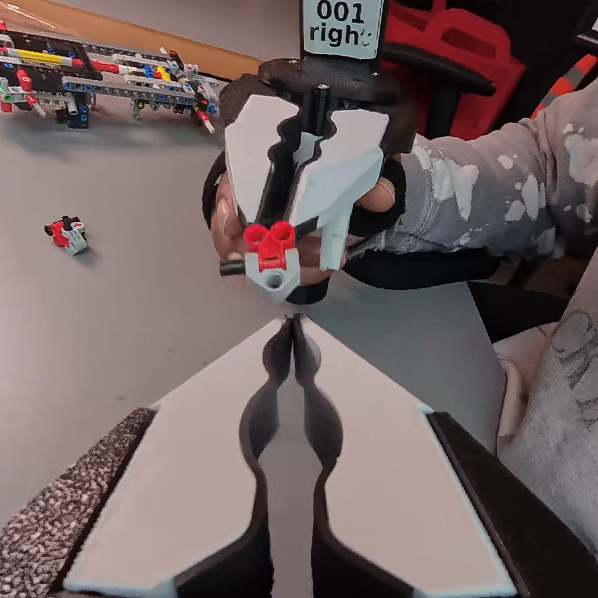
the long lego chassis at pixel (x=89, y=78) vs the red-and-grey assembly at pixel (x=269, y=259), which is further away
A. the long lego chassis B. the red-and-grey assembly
A
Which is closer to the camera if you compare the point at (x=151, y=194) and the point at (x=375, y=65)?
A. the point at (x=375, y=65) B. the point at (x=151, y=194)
A
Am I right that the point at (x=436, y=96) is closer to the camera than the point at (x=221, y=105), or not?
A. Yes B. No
B
